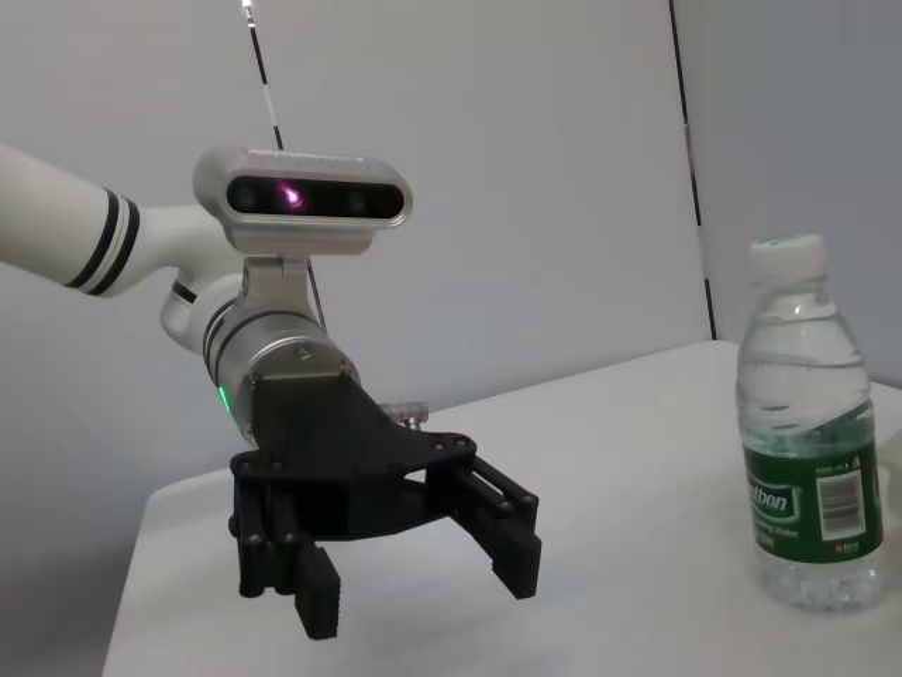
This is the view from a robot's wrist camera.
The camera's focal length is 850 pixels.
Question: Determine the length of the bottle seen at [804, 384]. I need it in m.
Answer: 0.179

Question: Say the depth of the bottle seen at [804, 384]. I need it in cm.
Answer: 39.0

